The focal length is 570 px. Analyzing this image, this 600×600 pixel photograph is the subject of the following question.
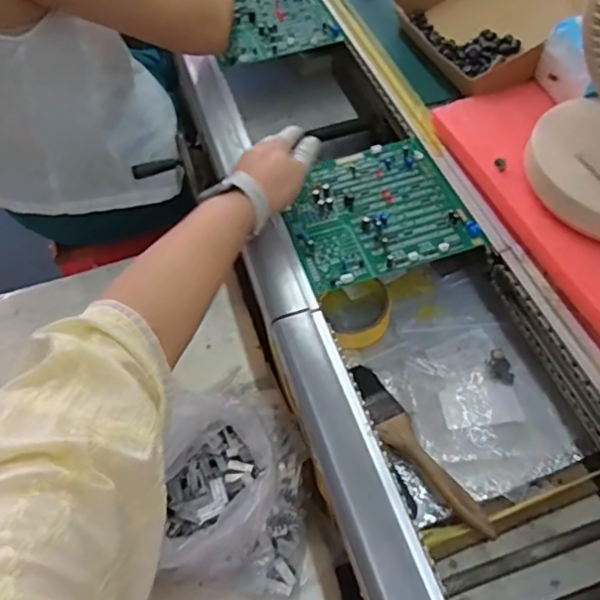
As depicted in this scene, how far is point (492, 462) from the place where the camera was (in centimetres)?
52.8

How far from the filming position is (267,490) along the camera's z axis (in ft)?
1.804

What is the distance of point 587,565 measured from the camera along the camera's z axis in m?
0.486

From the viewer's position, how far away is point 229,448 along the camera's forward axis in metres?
0.689

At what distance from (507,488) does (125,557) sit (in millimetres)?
356

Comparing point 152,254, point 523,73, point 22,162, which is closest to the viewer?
point 152,254

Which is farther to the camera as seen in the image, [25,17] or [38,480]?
[25,17]

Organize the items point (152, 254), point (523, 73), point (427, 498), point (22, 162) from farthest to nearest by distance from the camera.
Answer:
1. point (22, 162)
2. point (523, 73)
3. point (427, 498)
4. point (152, 254)

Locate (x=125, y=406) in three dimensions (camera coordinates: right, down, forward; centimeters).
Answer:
(-10.0, 6.1, 32.9)

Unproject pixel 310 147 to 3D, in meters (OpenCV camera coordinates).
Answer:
(0.011, -0.156, 0.586)

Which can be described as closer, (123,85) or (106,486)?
(106,486)

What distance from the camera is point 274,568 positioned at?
597mm

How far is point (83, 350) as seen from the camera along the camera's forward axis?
1.130 ft

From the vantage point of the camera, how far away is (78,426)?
1.009 ft

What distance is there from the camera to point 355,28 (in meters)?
0.815

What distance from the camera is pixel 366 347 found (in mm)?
615

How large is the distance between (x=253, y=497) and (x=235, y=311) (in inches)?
12.88

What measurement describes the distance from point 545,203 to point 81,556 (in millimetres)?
475

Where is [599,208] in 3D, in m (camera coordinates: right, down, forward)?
(0.265, -0.081, 0.506)

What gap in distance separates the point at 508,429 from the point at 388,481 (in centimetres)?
16.2

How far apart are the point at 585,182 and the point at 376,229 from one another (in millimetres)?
199

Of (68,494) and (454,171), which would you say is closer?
(68,494)

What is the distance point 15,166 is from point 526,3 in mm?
740
